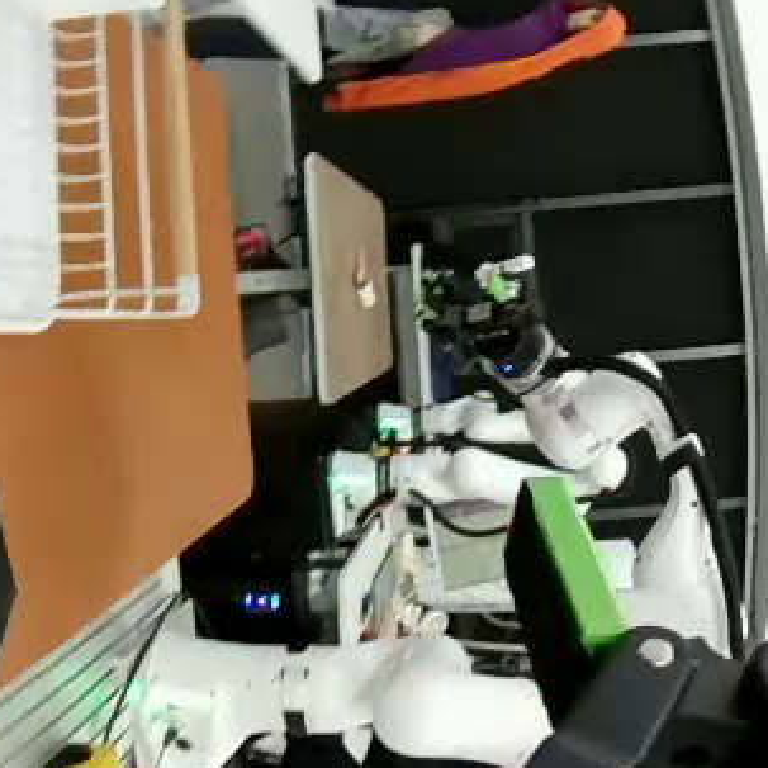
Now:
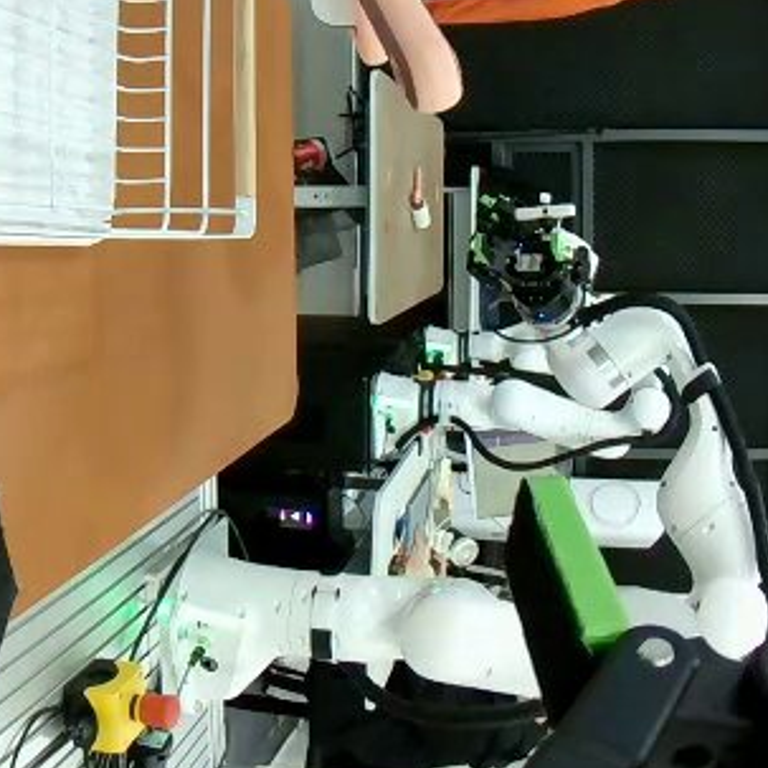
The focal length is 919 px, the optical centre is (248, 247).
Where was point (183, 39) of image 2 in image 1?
[120, 127]
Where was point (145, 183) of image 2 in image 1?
[89, 268]
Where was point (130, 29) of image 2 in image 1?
[67, 119]
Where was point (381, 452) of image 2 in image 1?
[342, 530]
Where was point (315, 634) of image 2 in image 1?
[288, 716]
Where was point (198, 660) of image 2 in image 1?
[172, 740]
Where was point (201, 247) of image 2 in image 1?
[147, 328]
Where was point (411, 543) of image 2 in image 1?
[379, 619]
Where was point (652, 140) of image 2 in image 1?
[591, 204]
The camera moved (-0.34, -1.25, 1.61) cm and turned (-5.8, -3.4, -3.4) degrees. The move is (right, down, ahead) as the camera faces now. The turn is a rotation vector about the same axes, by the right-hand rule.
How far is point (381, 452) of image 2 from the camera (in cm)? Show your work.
In image 1: (342, 530)
Lens distortion: too large to triangulate
Depth by eye ~ 207.6 cm
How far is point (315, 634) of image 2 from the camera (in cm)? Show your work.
In image 1: (288, 716)
Lens distortion: too large to triangulate
Depth by eye ~ 103.6 cm
